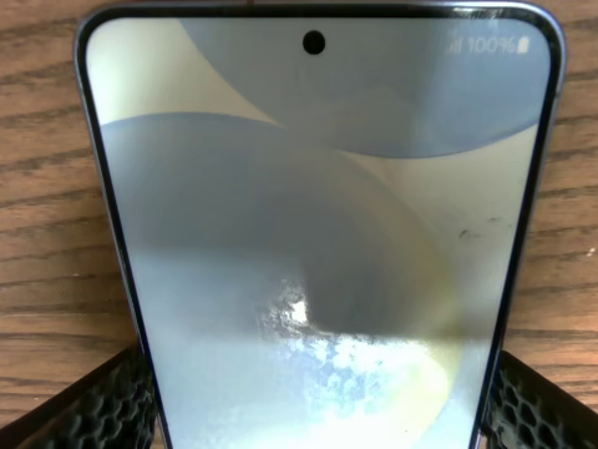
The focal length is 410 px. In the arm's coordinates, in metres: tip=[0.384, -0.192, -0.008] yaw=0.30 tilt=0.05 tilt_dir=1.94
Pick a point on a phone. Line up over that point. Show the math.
Phone: pixel (320, 132)
Where the gripper would land: (324, 368)
Gap right in the picture ≈ -0.001 m
Gap up in the picture ≈ 0.055 m
Picture right, in the arm's axes = (cos(yaw), sin(yaw)) = (cos(0.30), sin(0.30)) = (0.955, 0.296)
Picture up, in the arm's axes = (-sin(yaw), cos(yaw)) = (-0.296, 0.955)
Move = gap right × picture right + gap up × picture up = -0.001 × (0.955, 0.296) + 0.055 × (-0.296, 0.955) = (-0.017, 0.052) m
Target = tip + move = (0.384, -0.192) + (-0.017, 0.052) = (0.367, -0.140) m
Distance to move = √((-0.017)² + 0.052²) = 0.055 m
Lined up to begin with (within 0.02 m)? 0.055 ≥ 0.02, so no
